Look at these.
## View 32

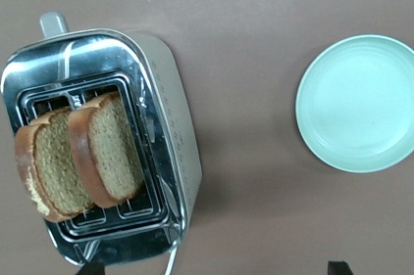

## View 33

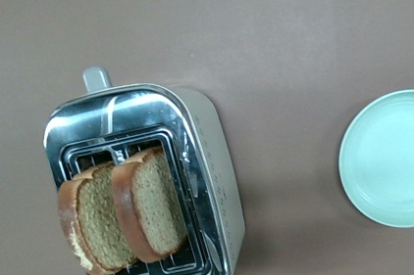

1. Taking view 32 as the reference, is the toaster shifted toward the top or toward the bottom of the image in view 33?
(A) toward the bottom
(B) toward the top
A
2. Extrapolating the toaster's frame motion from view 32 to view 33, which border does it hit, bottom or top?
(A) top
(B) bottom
B
